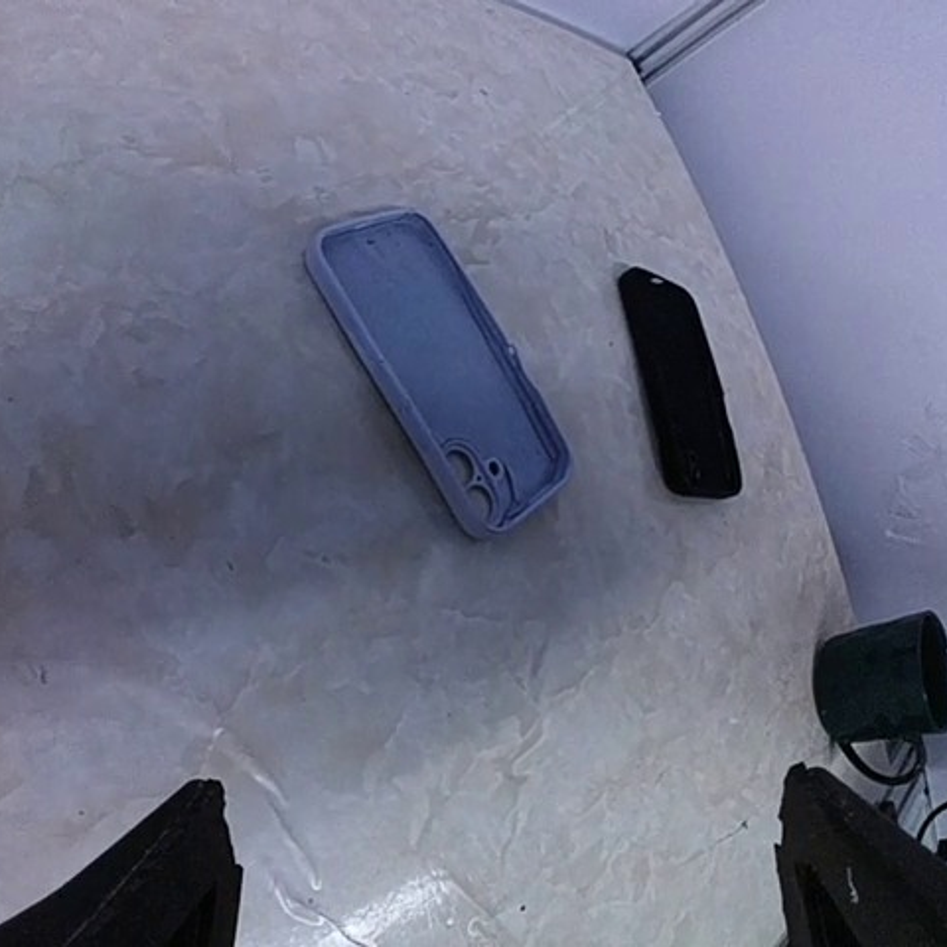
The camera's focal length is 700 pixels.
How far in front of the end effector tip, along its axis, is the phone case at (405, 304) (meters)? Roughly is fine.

0.24m

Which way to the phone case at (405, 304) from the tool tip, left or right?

left

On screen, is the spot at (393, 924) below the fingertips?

yes

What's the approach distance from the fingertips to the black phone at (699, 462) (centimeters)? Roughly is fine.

31cm

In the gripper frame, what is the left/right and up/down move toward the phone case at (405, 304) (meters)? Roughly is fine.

left: 0.04m, up: 0.02m

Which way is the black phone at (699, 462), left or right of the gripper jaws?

right

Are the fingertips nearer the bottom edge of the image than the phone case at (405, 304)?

yes

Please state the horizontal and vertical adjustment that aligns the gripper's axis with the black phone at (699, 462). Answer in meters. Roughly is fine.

right: 0.12m, down: 0.09m

